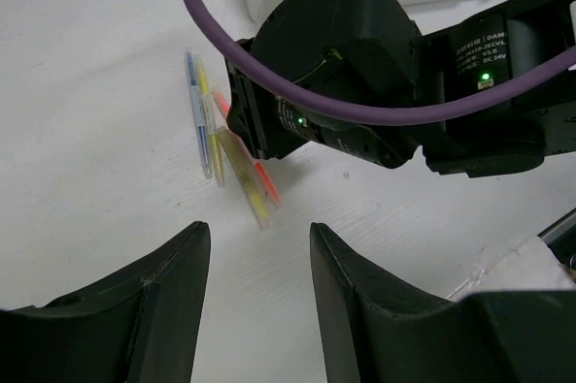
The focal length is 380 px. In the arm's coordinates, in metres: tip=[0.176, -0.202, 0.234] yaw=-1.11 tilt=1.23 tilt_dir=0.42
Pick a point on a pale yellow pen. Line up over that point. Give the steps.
Pale yellow pen: at (239, 162)
Going straight down, the gripper lands at: (239, 281)
Gap right in the image ≈ -0.003 m
Gap up in the image ≈ 0.119 m
Image right, in the arm's axes = (cos(yaw), sin(yaw)) = (cos(-1.11), sin(-1.11)) = (0.445, -0.896)
Image up, in the arm's axes = (-sin(yaw), cos(yaw)) = (0.896, 0.445)
Move = gap right × image right + gap up × image up = -0.003 × (0.445, -0.896) + 0.119 × (0.896, 0.445) = (0.105, 0.056) m
Target = tip + move = (0.176, -0.202) + (0.105, 0.056) = (0.281, -0.146) m
Distance to move = √(0.105² + 0.056²) = 0.119 m
Lined up to begin with (within 0.02 m)? 0.119 ≥ 0.02, so no
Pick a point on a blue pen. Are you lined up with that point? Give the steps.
Blue pen: at (189, 65)
Going straight down, the gripper lands at: (239, 281)
Gap right in the image ≈ -0.061 m
Gap up in the image ≈ 0.229 m
Image right, in the arm's axes = (cos(yaw), sin(yaw)) = (cos(-1.11), sin(-1.11)) = (0.445, -0.896)
Image up, in the arm's axes = (-sin(yaw), cos(yaw)) = (0.896, 0.445)
Move = gap right × image right + gap up × image up = -0.061 × (0.445, -0.896) + 0.229 × (0.896, 0.445) = (0.178, 0.157) m
Target = tip + move = (0.176, -0.202) + (0.178, 0.157) = (0.354, -0.045) m
Distance to move = √(0.178² + 0.157²) = 0.237 m
Lined up (within 0.02 m)? 0.237 ≥ 0.02, so no
